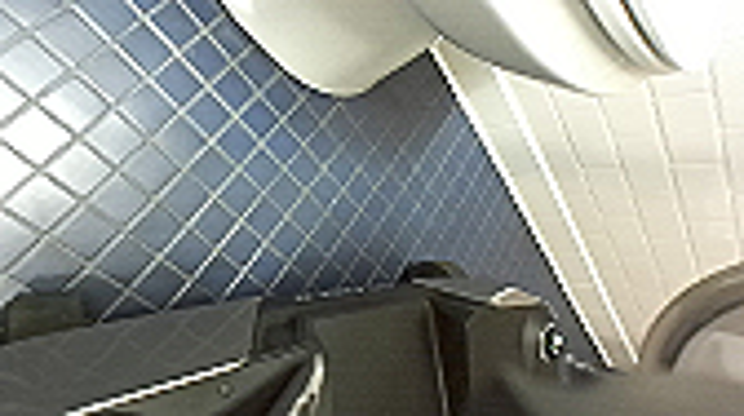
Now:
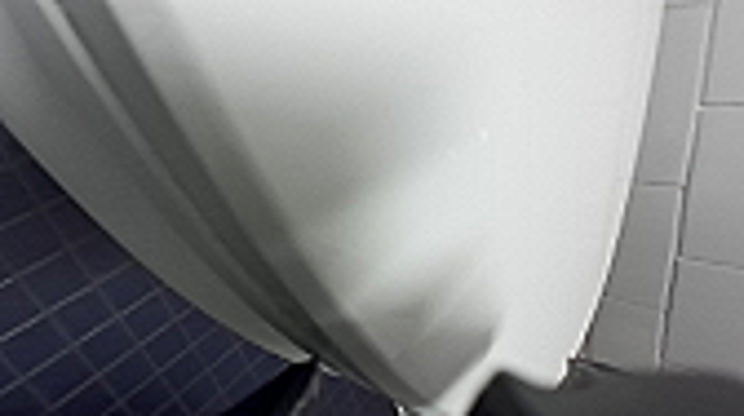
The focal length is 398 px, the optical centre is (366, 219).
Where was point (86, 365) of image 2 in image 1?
[336, 226]
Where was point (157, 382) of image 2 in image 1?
[377, 236]
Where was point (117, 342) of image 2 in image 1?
[347, 209]
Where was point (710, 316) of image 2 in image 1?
out of view
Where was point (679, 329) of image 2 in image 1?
out of view
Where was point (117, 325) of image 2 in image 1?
[344, 196]
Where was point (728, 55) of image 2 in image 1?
out of view
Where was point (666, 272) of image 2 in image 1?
out of view
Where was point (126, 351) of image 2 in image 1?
[354, 215]
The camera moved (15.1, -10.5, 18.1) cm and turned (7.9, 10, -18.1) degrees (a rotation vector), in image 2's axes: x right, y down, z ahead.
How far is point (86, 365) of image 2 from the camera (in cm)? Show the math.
In image 1: (336, 226)
Lens distortion: small
Corrected for the turn = (336, 226) rotated by (-7.9, -10, 18.1) degrees = (255, 260)
Shift in x = 255 − 86 = 169 px
Pixels from centre = 255 − 366 = -111 px
Depth = (focal length × move right − pixels from centre × move ahead) / shift = (398 × 15.1 − (-111) × 18.1) / 169 = (6009.8 − (-2009.1)) / 169 = 8018.9 / 169 = 47.4 cm
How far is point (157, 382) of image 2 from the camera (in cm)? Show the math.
In image 1: (377, 236)
Lens distortion: small
Corrected for the turn = (377, 236) rotated by (-7.9, -10, 18.1) degrees = (293, 283)
Shift in x = 293 − 157 = 136 px
Pixels from centre = 293 − 366 = -73 px
Depth = (focal length × move right − pixels from centre × move ahead) / shift = (398 × 15.1 − (-73) × 18.1) / 136 = (6009.8 − (-1321.3)) / 136 = 7331.1 / 136 = 53.9 cm
